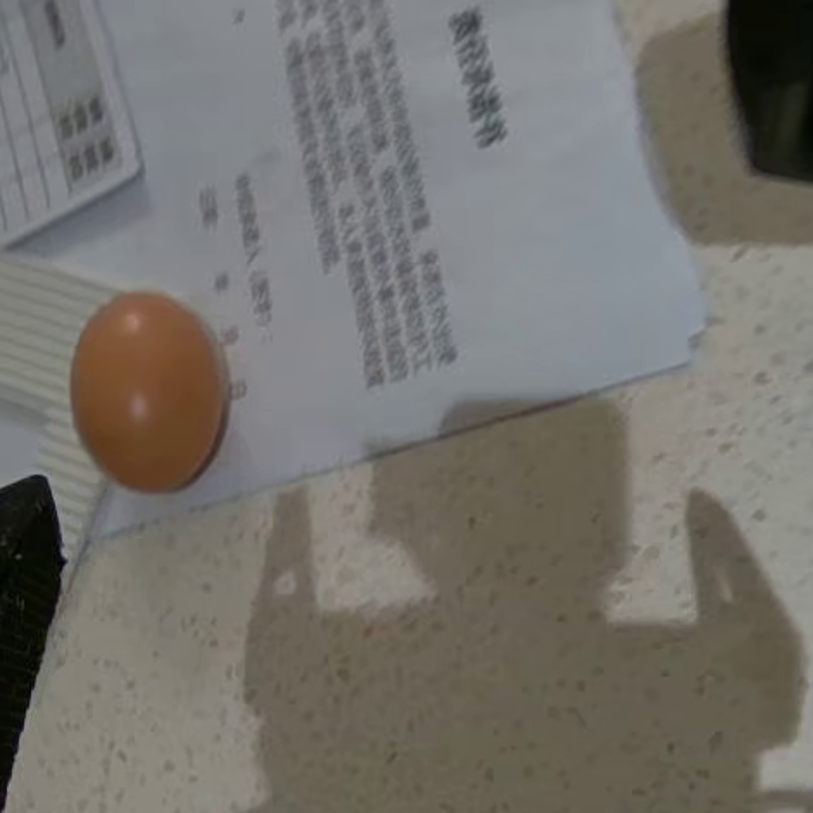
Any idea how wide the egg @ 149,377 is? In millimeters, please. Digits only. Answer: 45
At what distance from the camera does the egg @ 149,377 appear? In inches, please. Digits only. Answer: 12.7
